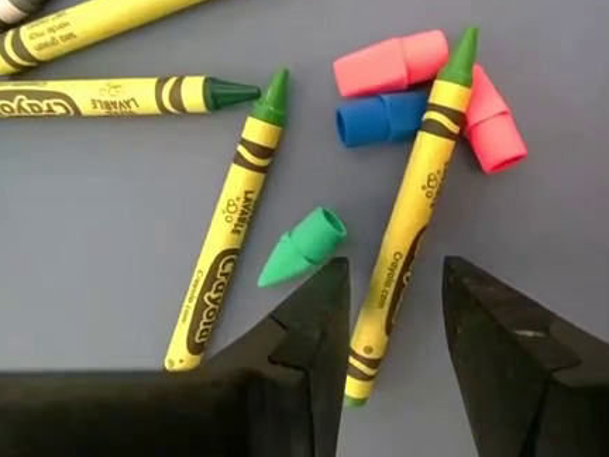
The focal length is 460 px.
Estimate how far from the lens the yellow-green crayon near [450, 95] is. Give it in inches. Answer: 3.8in
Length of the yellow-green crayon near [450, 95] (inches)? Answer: 3.6in
